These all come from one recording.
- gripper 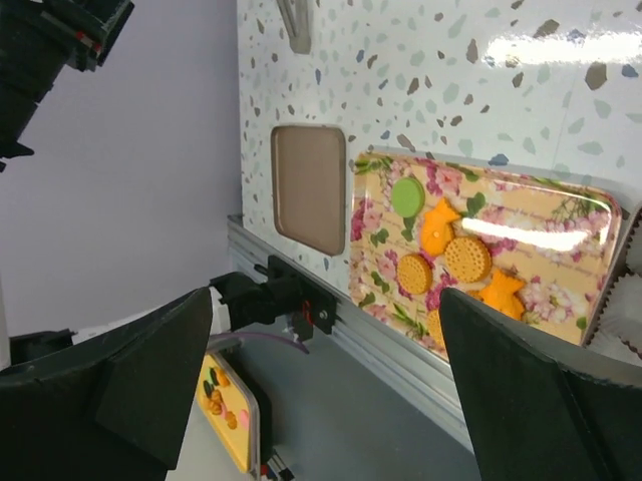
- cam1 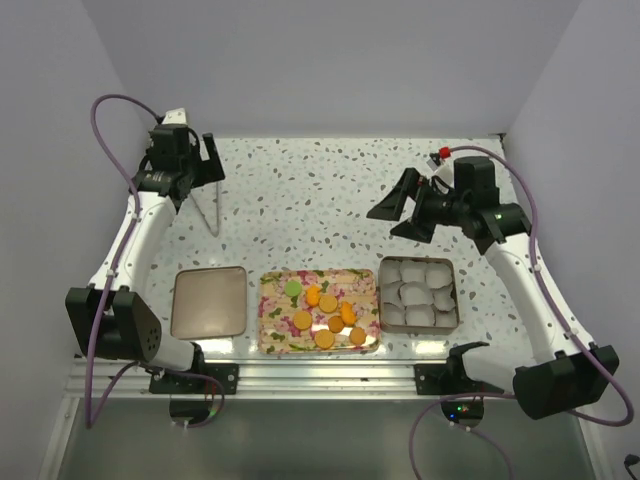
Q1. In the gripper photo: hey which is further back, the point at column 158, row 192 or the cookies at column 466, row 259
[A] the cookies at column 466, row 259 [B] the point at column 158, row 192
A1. [B] the point at column 158, row 192

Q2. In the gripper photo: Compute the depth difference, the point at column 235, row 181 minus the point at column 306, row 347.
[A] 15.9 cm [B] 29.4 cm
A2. [A] 15.9 cm

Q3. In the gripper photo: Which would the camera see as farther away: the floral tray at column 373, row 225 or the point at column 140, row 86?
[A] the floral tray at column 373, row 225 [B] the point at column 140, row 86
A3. [B] the point at column 140, row 86

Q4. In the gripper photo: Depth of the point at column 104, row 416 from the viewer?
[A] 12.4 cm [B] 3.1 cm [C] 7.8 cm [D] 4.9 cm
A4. [C] 7.8 cm

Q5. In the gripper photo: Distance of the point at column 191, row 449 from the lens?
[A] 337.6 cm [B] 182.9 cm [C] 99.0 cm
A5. [C] 99.0 cm

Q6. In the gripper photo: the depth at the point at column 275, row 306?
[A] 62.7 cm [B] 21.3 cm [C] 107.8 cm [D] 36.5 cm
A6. [A] 62.7 cm

